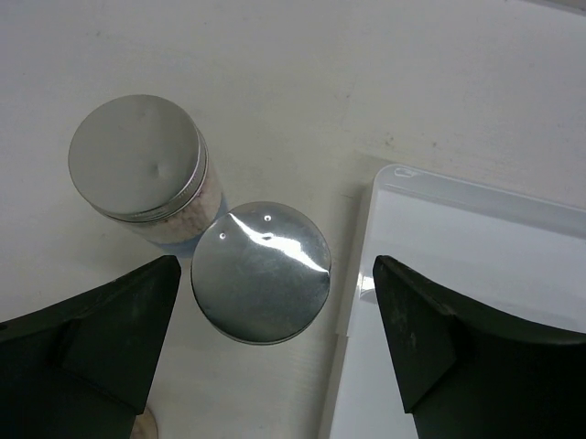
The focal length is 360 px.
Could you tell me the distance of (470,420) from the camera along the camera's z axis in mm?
74

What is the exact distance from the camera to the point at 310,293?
142mm

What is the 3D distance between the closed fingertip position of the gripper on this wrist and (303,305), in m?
0.021

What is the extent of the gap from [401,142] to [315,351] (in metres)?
0.201

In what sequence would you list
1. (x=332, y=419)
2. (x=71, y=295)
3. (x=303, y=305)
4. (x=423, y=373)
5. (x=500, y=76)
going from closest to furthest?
(x=423, y=373) → (x=303, y=305) → (x=332, y=419) → (x=71, y=295) → (x=500, y=76)

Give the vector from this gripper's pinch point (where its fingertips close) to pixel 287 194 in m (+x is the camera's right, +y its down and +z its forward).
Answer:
(0.006, -0.043, 0.160)

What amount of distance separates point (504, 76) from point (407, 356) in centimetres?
35.9

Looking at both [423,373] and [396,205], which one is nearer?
[423,373]

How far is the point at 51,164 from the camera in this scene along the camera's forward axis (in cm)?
30.7

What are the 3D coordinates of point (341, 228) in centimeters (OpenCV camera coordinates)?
(4.7, 0.3, 30.4)

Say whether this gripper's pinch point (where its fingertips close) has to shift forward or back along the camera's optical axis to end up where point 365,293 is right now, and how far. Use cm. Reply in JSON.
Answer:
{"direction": "forward", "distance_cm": 13.5}

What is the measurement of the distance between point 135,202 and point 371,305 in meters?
0.203

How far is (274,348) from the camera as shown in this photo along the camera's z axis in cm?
27.7

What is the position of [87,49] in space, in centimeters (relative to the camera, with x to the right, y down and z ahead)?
(-19.0, -16.8, 33.8)

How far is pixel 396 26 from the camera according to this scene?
0.362 m

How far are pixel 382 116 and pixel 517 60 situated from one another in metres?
0.161

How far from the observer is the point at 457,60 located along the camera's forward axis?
0.356m

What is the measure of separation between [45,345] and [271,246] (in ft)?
0.287

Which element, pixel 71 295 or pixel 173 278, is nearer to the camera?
pixel 173 278

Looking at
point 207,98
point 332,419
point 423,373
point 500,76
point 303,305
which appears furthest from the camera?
point 500,76

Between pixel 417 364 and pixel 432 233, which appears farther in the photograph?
pixel 432 233

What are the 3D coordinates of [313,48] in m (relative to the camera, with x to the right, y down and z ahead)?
(0.027, -0.174, 0.350)

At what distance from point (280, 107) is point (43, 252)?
237 millimetres

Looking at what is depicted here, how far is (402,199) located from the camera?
12.20 inches

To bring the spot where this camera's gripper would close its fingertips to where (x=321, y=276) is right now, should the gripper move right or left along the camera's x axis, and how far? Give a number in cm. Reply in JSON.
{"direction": "right", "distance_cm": 1.9}

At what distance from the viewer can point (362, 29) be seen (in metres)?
0.359

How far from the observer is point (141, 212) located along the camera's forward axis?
14.7cm
